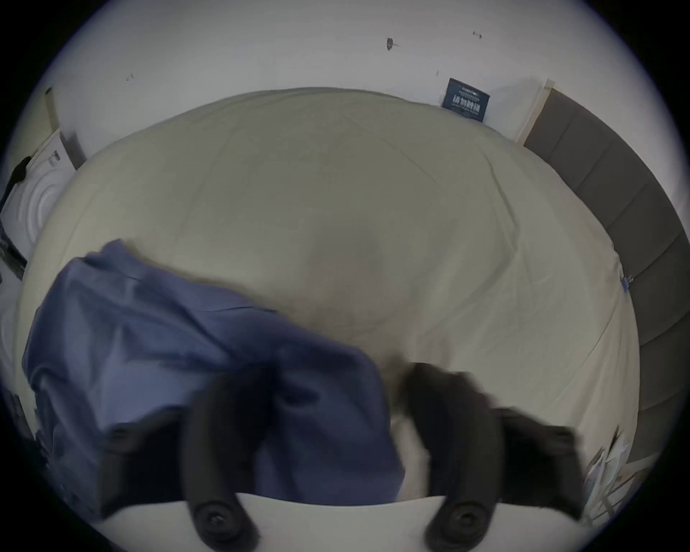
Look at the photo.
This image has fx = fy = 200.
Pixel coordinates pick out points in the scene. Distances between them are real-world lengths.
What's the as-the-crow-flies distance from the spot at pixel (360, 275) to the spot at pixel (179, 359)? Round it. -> about 14 centimetres
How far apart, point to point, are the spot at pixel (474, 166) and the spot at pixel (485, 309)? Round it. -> about 23 centimetres
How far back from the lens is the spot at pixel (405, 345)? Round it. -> about 12 centimetres
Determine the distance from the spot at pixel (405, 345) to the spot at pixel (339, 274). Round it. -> about 6 centimetres
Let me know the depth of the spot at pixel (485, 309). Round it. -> about 13 centimetres
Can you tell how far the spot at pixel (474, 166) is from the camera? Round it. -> about 23 centimetres
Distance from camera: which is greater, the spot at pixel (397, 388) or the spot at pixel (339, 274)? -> the spot at pixel (339, 274)
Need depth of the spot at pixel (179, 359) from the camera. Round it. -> about 10 centimetres
